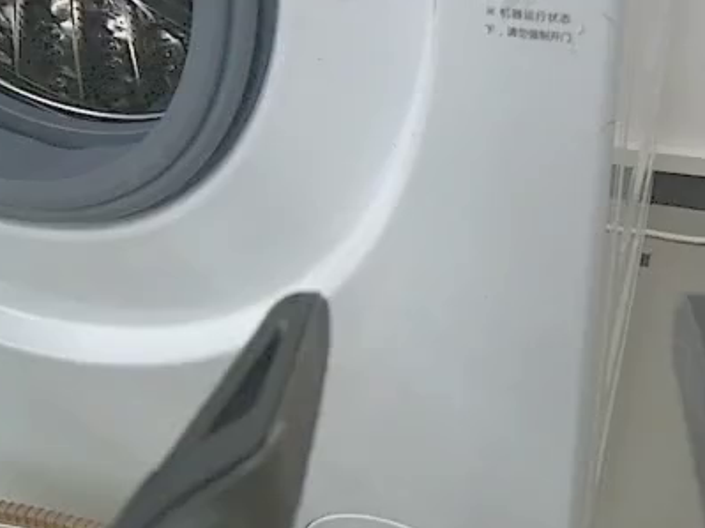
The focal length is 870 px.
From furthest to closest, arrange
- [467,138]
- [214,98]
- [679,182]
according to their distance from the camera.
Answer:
[679,182]
[214,98]
[467,138]

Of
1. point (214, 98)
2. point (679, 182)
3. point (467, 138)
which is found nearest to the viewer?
point (467, 138)

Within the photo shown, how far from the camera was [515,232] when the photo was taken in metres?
0.334

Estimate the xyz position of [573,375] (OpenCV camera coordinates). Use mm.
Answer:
(96, 48, 371)

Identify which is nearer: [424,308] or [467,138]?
[467,138]

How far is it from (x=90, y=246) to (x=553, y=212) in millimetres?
259

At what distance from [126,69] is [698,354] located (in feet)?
1.549

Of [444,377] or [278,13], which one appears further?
[444,377]

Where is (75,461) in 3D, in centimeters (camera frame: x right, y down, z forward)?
(-17.7, 12.7, 58.7)

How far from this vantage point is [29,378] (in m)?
0.540

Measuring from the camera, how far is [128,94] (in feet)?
1.703

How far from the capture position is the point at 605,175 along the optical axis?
305 mm

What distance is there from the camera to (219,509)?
0.263ft

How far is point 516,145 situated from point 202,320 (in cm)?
22.4

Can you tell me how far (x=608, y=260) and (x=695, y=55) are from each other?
0.536 metres

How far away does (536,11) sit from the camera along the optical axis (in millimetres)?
275

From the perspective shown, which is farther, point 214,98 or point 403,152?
point 214,98

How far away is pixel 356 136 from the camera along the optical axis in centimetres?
35.9

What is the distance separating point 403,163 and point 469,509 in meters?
0.220

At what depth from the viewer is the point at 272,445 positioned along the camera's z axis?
0.086 metres

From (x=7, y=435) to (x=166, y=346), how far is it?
18.4cm

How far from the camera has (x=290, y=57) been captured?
34.9cm

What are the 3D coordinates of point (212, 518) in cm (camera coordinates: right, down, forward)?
(-1.2, 2.2, 7.9)
